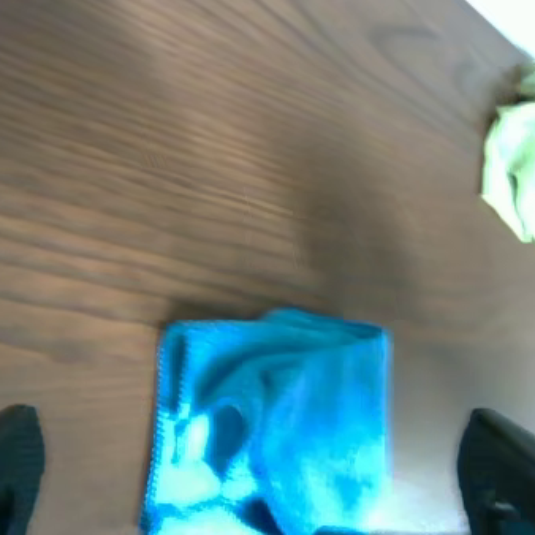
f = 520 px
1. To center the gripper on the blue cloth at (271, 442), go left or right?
Going by the photo, right.
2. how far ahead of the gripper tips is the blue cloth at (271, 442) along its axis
0.110 meters in the pointing direction.
